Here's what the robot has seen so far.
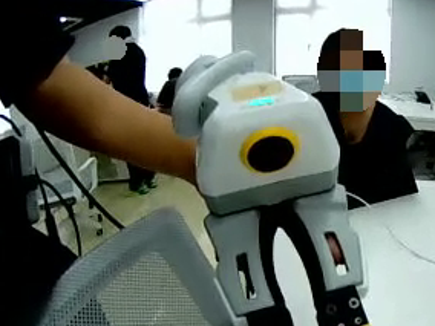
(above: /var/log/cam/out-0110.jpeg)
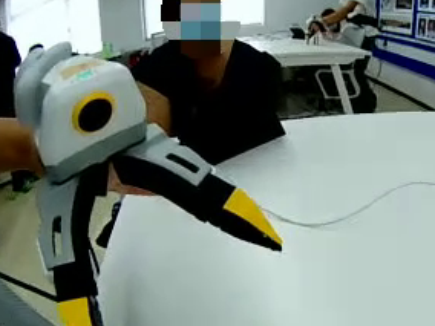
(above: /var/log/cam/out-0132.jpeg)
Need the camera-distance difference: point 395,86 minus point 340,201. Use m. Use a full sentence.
With point 340,201 set to zero depth, point 395,86 sits at 3.23 m.
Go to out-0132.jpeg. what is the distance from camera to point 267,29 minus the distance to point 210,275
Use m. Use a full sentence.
The camera's distance to point 267,29 is greater than its distance to point 210,275 by 3.92 m.
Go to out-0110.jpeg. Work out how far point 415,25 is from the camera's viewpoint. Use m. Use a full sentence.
The camera depth at point 415,25 is 3.68 m.
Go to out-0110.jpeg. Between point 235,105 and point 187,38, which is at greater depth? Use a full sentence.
Depth comparison of point 235,105 and point 187,38: the farther is point 187,38.
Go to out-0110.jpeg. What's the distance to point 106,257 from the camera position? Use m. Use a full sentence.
The camera sees point 106,257 at a depth of 0.29 m.
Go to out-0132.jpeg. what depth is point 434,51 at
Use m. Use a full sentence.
Point 434,51 has a depth from the camera of 2.70 m.
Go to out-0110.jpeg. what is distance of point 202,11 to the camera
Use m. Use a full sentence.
Measured from the camera, point 202,11 is 4.83 m away.
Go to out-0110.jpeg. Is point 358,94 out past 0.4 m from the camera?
Yes
